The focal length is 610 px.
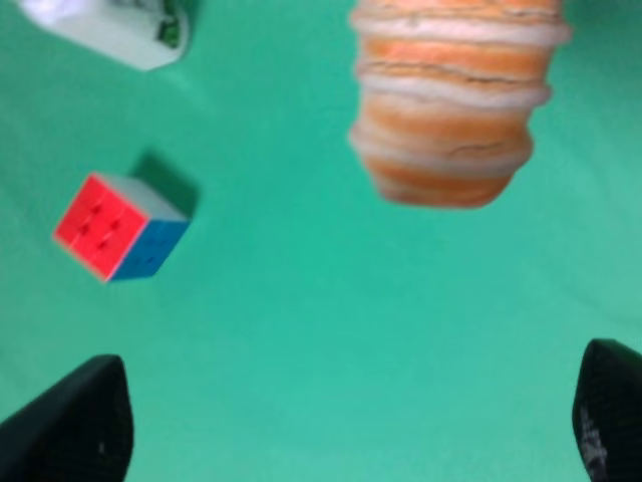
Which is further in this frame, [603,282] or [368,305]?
[368,305]

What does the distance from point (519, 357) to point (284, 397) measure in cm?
16.6

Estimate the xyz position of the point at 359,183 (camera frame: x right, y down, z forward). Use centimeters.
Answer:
(2.8, -3.8, 42.5)

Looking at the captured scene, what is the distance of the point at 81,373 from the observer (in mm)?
97

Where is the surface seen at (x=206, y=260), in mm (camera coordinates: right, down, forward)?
(-86, 17, 461)

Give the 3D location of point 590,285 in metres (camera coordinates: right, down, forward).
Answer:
(0.169, 0.030, 0.385)

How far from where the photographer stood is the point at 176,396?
47.1 centimetres

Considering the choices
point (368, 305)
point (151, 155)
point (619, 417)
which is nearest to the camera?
point (619, 417)

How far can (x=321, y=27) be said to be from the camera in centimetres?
43.0

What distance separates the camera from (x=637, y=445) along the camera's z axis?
0.089 meters

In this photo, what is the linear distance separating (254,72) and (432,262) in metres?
0.188

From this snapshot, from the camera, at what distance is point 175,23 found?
44.5 centimetres

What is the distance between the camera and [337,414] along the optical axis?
43.4 centimetres

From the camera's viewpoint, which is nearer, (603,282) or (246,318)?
(603,282)

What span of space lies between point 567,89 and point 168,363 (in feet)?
1.123

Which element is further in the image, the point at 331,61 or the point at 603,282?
the point at 331,61

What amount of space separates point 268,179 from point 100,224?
12.0 centimetres

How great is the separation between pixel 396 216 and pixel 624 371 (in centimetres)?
32.7

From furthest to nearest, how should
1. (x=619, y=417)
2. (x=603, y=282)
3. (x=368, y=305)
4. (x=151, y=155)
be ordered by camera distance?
1. (x=151, y=155)
2. (x=368, y=305)
3. (x=603, y=282)
4. (x=619, y=417)

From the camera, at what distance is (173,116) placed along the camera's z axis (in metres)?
0.467

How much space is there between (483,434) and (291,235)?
187 mm

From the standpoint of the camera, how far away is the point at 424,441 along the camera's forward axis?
16.38 inches

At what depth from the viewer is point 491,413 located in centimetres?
40.3
